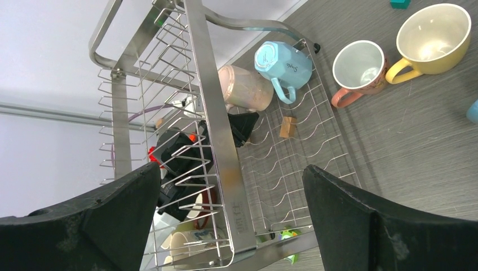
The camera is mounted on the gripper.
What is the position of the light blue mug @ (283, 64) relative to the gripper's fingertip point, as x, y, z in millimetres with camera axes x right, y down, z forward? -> [93, -159, 314]
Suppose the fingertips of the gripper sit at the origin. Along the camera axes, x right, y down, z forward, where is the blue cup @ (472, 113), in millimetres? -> [309, -51, 163]
